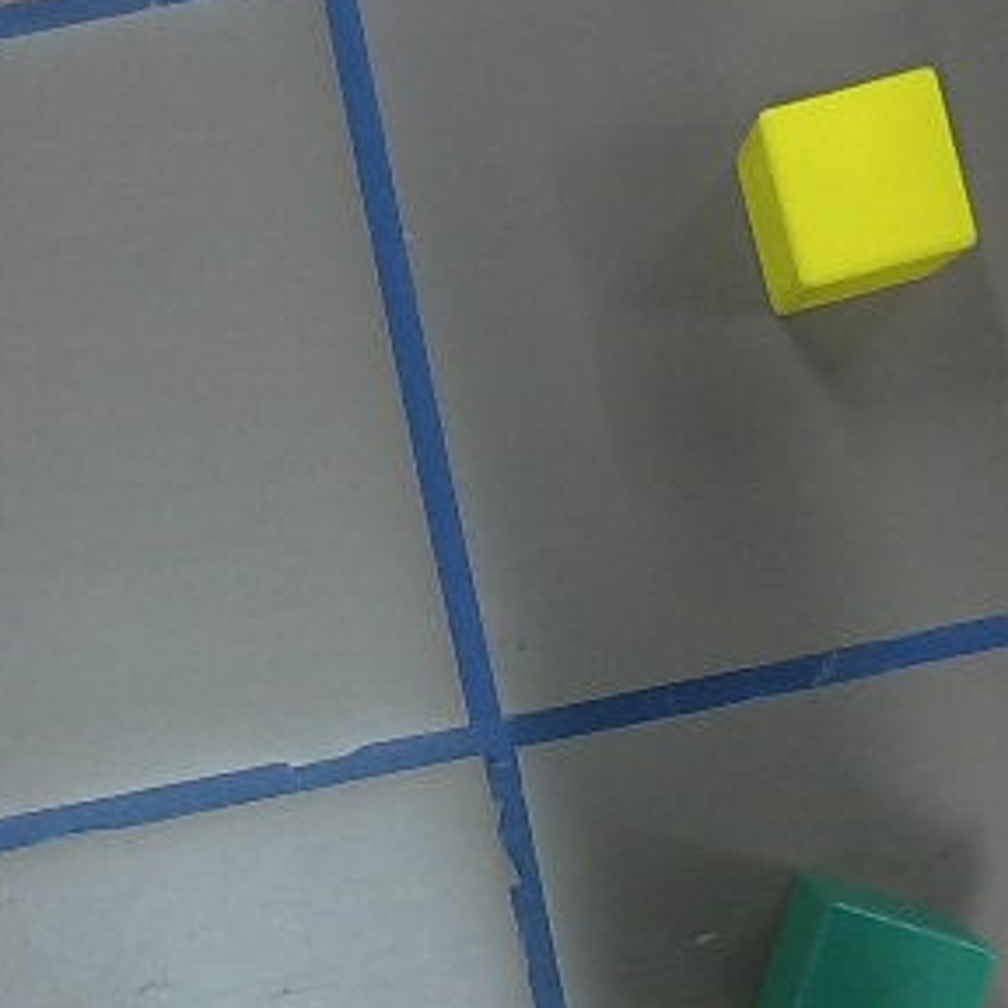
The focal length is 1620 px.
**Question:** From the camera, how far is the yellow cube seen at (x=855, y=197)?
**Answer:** 0.439 m

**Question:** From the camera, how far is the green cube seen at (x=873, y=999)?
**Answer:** 0.449 m

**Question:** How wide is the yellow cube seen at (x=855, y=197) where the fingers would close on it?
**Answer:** 0.058 m

